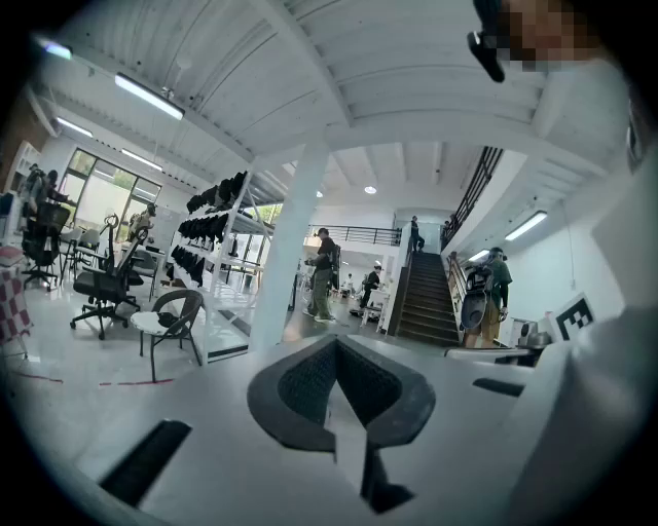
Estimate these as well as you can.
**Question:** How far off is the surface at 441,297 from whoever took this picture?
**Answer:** It's roughly 326 cm from the lens.

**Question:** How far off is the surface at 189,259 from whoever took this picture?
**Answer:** It's roughly 128 cm from the lens.

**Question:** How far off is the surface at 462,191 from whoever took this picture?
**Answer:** It's roughly 523 cm from the lens.

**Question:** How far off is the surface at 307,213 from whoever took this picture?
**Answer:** It's roughly 156 cm from the lens.

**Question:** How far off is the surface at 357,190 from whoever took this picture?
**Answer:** It's roughly 749 cm from the lens.

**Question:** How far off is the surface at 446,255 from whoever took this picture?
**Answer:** It's roughly 450 cm from the lens.

